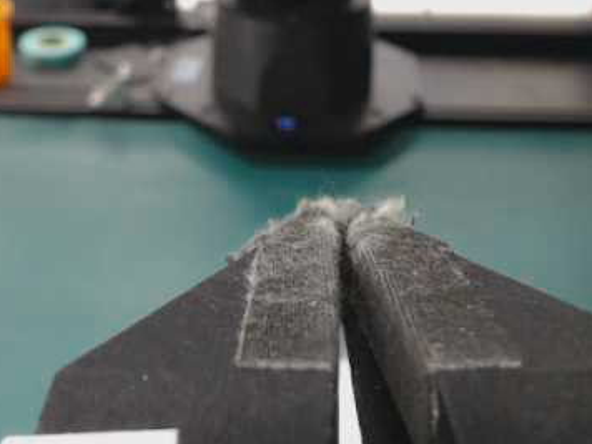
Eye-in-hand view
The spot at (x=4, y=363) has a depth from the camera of 57.2 centimeters.
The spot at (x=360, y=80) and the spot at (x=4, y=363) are 35.3 centimeters apart.
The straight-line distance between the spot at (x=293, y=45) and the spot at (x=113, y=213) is 17.7 centimeters.
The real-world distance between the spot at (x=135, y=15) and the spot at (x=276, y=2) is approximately 23.5 centimeters.
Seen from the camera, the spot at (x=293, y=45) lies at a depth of 75.9 centimeters.
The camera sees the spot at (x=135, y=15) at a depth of 95.7 centimeters.
